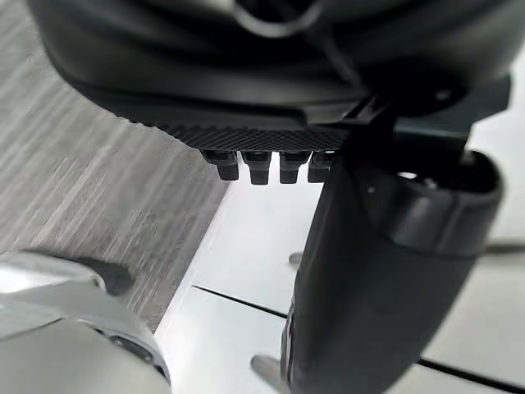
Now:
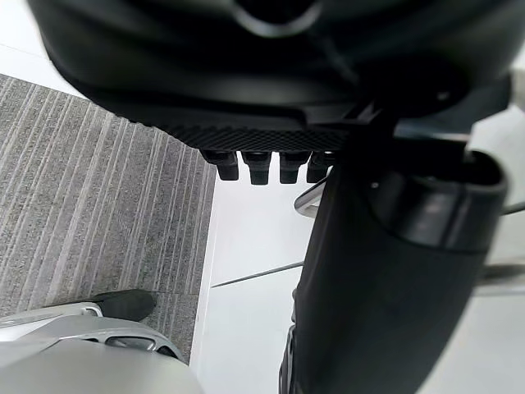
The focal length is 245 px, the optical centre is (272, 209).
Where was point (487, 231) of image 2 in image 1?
on the gripper
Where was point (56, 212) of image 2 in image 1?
[71, 162]
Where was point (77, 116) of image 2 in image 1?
hidden
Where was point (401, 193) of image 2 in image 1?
on the gripper
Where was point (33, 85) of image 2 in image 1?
hidden
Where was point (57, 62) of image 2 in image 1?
on the gripper
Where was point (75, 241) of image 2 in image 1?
[79, 196]
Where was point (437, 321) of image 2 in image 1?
on the gripper
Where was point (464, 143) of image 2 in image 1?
on the gripper
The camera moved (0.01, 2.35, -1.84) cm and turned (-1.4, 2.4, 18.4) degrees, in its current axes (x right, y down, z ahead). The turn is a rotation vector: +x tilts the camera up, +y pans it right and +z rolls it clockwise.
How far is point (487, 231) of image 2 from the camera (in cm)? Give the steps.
Same point in image 1: it moves with the camera, so can't triangulate
Estimated depth: about 4.5 cm
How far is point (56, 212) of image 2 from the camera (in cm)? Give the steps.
Same point in image 1: (71, 162)
Lens distortion: small
Without the rotation = (71, 162) rotated by (1.4, -2.4, -18.4) degrees = (47, 224)
Parallax in y = 224 - 212 = 12 px
Pixels from centre = 224 - 209 = 15 px
Depth = (focal length * move down - pixels from centre * move ahead) / parallax = (245 * 2.35 - 15 * (-1.84)) / 12 = (575.75 - (-27.6)) / 12 = 603.35 / 12 = 50.3 cm
